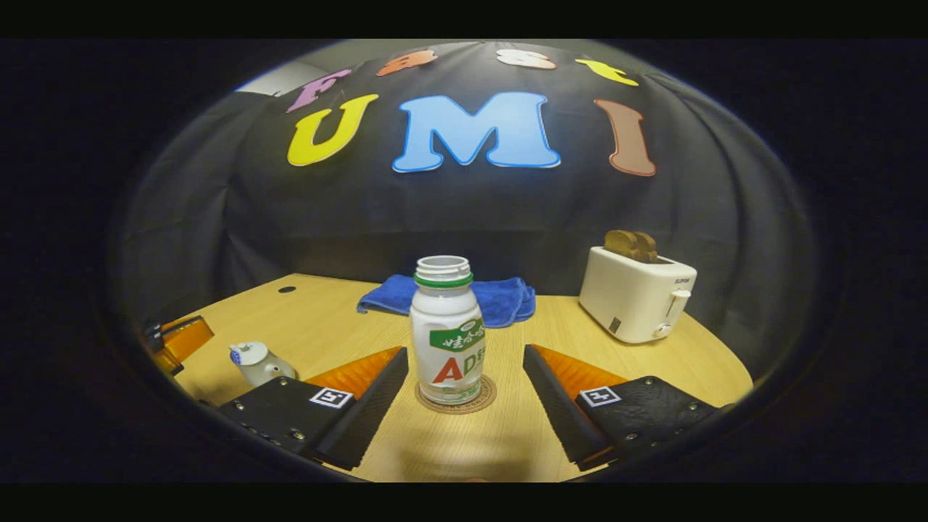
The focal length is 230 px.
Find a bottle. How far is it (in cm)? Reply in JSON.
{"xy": [449, 338], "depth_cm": 17.2}
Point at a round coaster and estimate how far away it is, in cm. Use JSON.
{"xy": [472, 407], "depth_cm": 20.4}
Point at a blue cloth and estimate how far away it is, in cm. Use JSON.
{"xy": [504, 296], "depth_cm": 48.1}
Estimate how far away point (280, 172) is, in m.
0.454
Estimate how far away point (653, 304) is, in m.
0.271
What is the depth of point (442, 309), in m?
0.169
